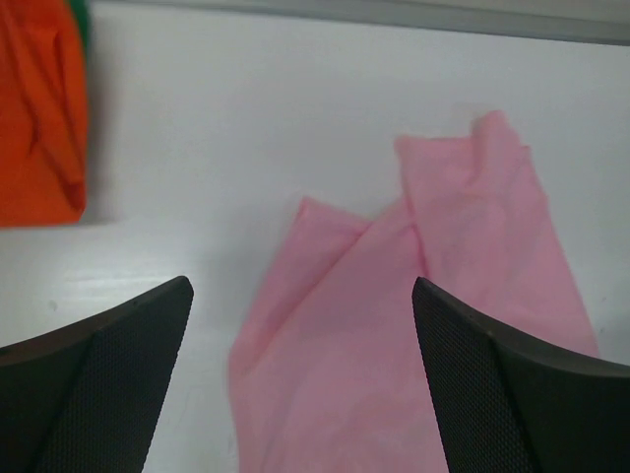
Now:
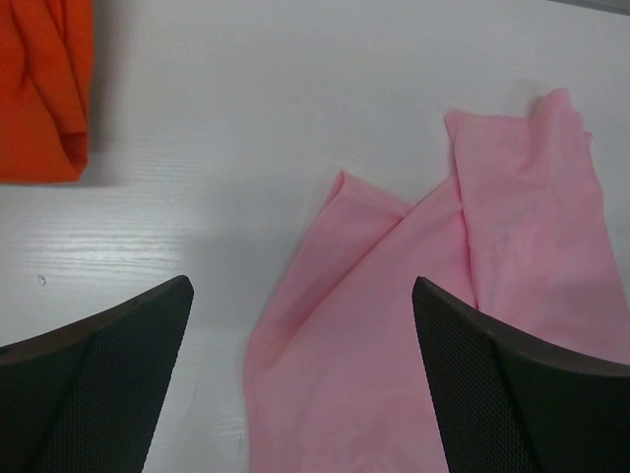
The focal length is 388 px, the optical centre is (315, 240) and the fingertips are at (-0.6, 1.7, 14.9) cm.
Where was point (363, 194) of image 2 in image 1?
[325, 214]
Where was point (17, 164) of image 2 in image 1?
[28, 211]
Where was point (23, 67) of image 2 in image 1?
[31, 137]
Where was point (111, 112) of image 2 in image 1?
[105, 163]
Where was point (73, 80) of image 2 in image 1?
[71, 141]
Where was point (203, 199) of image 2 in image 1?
[187, 228]
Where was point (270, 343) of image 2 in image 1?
[251, 347]
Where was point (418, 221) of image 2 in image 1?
[376, 235]
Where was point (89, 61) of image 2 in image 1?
[84, 124]
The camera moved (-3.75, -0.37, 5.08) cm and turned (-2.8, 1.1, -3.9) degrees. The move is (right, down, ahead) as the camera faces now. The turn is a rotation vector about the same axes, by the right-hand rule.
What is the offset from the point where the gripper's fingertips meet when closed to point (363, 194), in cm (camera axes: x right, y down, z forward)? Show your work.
Match in image 1: (325, 214)
Lens distortion: small
With the camera's turn undone = (325, 214) rotated by (2.8, -1.1, 3.9) degrees = (320, 195)
Shift in x = 320 - 363 = -43 px
Pixels from centre = 320 - 315 = 5 px
Depth = (focal length × move right - pixels from centre × move ahead) / shift = (388 × (-3.75) - 5 × 5.08) / (-43) = (-1455 - 25.4) / (-43) = -1480.4 / (-43) = 34.4 cm
Right of the camera = (x - centre x) × depth / focal length = (363 - 315) × 34.4 / 388 = 4.3 cm
Down from the camera = (y - centre y) × depth / focal length = (194 - 240) × 34.4 / 388 = -4.1 cm
From the fingertips = (right, down, depth) - fingertips = (4.3, -4.1, 34.4) - (-0.6, 1.7, 14.9) = (4.9, -5.8, 19.5) cm
Is that point where the fingertips would close? no
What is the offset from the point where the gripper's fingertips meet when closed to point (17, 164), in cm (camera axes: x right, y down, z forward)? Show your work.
Match in image 1: (28, 211)
Lens distortion: small
With the camera's turn undone = (28, 211) rotated by (2.8, -1.1, 3.9) degrees = (18, 171)
Shift in y = 171 - 164 = 7 px, too small to triangulate
Depth by eye ≈ 22.5 cm
Right of the camera ≈ -17.5 cm
Down from the camera ≈ -4.5 cm
From the fingertips = (right, down, depth) - fingertips = (-17.5, -4.5, 22.5) - (-0.6, 1.7, 14.9) = (-16.9, -6.2, 7.6) cm
Is that point where the fingertips would close? no
